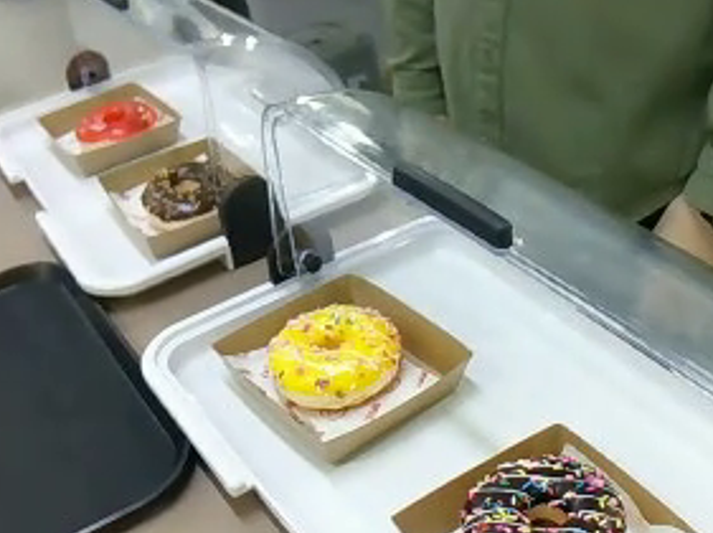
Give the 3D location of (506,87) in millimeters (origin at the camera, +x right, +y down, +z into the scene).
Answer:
(120, -146, 735)

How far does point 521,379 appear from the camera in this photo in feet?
2.087

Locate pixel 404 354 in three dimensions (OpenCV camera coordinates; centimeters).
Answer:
(3.6, 6.5, 68.4)

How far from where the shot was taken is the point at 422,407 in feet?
2.061

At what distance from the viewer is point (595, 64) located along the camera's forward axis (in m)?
0.669

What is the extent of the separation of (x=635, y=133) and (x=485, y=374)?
0.731ft

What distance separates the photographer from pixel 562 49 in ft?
2.220

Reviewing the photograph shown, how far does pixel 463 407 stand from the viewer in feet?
2.062

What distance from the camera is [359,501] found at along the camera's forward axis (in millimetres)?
582

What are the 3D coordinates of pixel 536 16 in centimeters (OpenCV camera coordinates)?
(13.6, -19.1, 67.8)

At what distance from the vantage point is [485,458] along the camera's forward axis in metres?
0.548

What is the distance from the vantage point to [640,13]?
636 millimetres

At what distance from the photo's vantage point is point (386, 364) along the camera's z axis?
0.647 m
